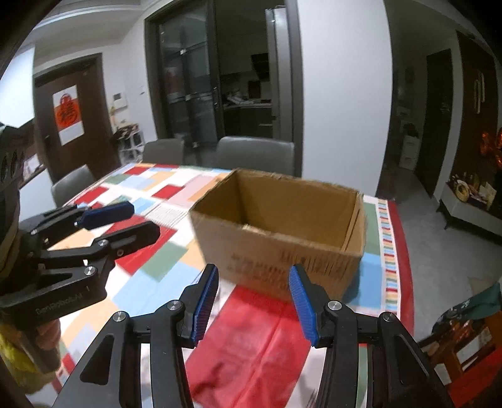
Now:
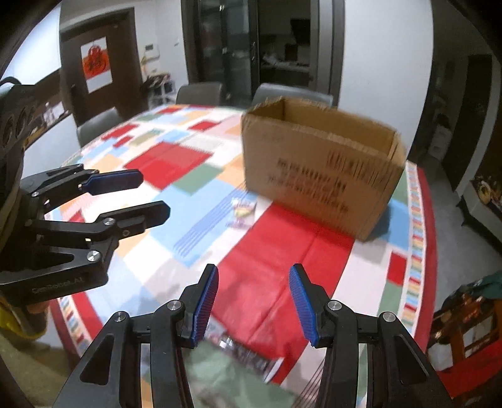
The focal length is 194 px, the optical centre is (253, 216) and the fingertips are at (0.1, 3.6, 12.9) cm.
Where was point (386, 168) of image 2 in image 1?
[341, 259]
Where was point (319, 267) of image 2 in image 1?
[287, 347]
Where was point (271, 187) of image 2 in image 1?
[231, 274]
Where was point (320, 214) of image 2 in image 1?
[282, 295]
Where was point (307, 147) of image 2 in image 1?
[257, 245]
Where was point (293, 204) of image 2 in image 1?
[255, 287]
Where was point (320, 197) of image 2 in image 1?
[278, 284]
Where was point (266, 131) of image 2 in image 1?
[214, 229]
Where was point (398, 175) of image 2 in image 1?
[355, 263]
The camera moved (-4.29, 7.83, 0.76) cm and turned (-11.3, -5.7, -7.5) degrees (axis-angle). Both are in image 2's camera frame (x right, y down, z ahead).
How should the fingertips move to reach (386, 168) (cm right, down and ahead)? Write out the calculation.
In image 1: (341, 259)
Lens distortion: too large to triangulate
Estimated depth ≈ 17.8 cm
Right of the camera ≈ 15.1 cm
Down from the camera ≈ -5.5 cm
From the fingertips = (right, down, depth) - fingertips = (15.1, -5.5, 17.8) - (0.1, 3.6, 12.9) = (15.0, -9.1, 4.9) cm
Between the fingers? no
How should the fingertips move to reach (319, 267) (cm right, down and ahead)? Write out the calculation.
In image 1: (287, 347)
Lens distortion: too large to triangulate
Estimated depth ≈ 25.6 cm
Right of the camera ≈ 9.3 cm
Down from the camera ≈ 7.3 cm
From the fingertips = (right, down, depth) - fingertips = (9.3, 7.3, 25.6) - (0.1, 3.6, 12.9) = (9.2, 3.7, 12.7) cm
Between the fingers? no
